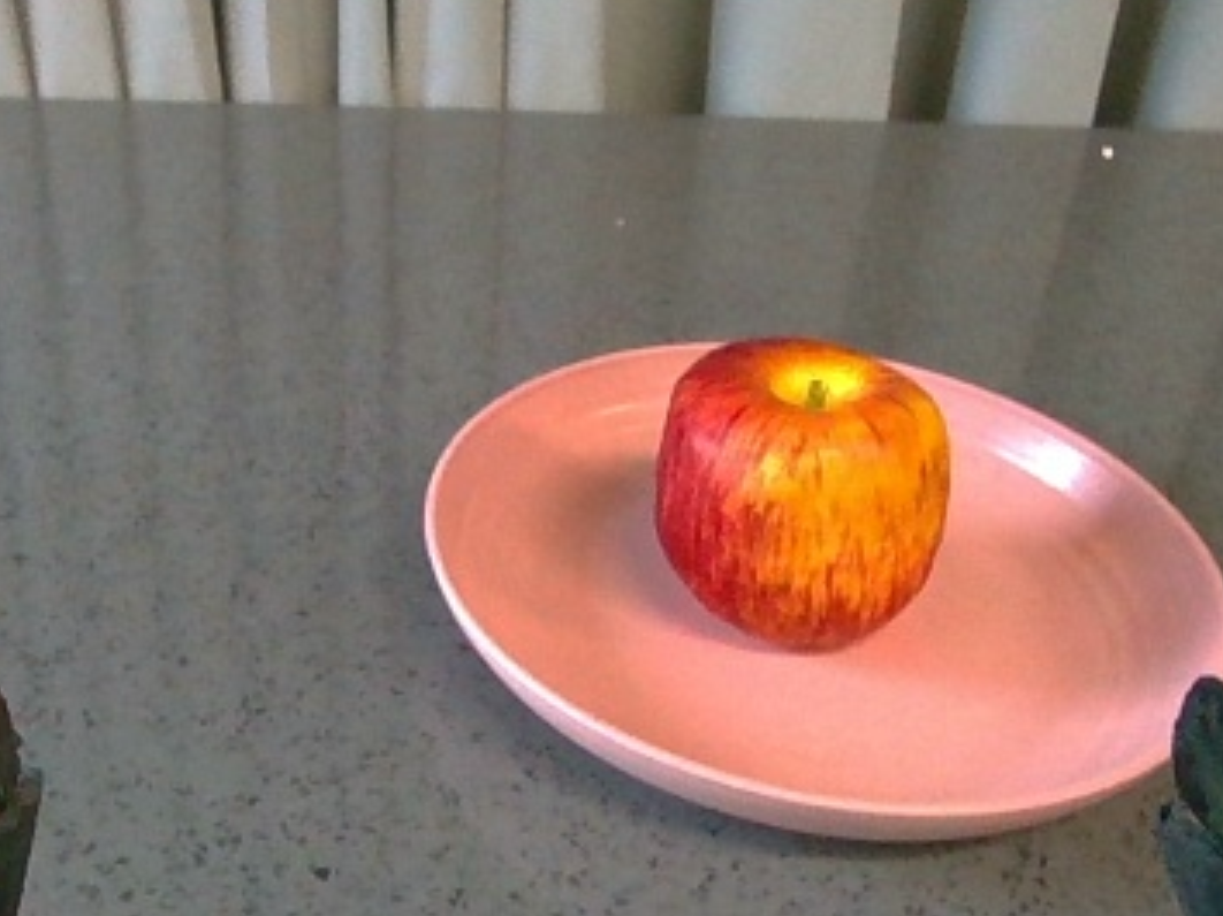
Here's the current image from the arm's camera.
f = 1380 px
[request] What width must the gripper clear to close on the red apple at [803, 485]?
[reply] About 2.6 inches, judging by the image.
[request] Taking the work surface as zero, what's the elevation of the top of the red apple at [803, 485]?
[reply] It reaches 2.7 inches.
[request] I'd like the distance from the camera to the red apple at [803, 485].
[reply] Its depth is about 12.0 inches.
